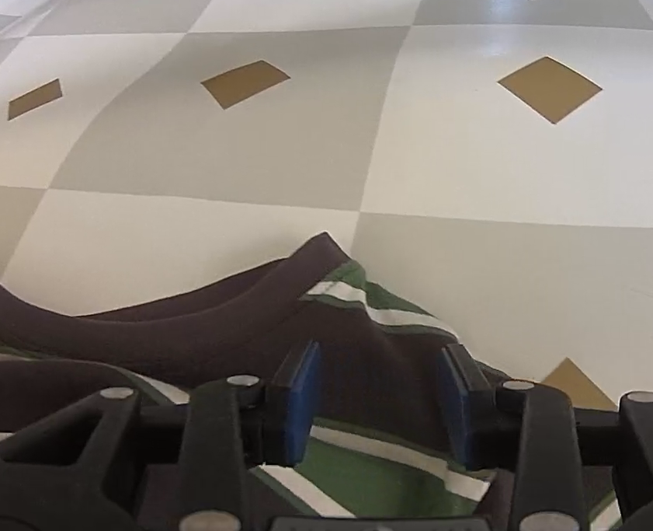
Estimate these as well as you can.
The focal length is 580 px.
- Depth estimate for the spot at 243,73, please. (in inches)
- About 13.1 in.
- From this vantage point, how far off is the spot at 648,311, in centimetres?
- Close to 19.7 cm.
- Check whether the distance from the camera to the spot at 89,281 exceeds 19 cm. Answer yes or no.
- Yes.
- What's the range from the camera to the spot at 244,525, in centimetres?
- About 6.0 cm from the camera.
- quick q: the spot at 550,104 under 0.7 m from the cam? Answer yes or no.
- Yes.
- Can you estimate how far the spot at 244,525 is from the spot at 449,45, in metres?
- It comes to 0.315 m.
